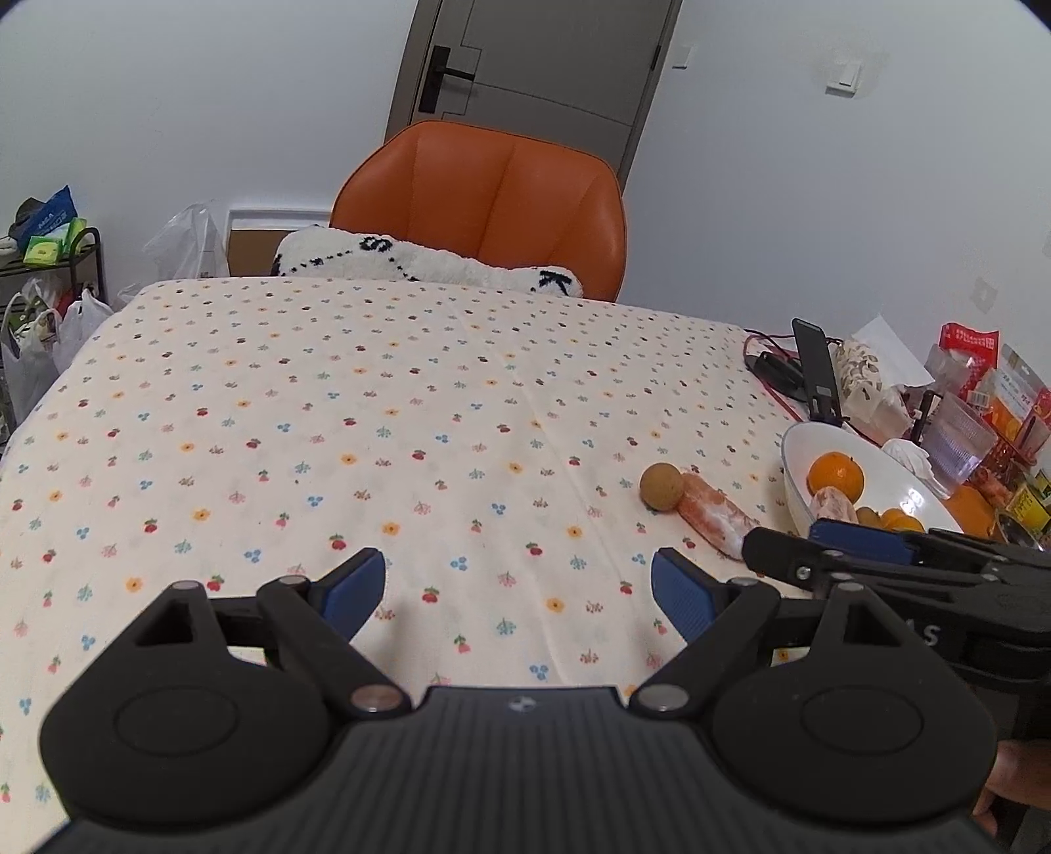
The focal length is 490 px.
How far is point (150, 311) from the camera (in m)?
0.302
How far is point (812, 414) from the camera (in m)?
0.426
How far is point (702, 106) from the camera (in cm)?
121.9
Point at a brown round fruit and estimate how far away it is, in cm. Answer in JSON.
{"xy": [662, 485], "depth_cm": 25.7}
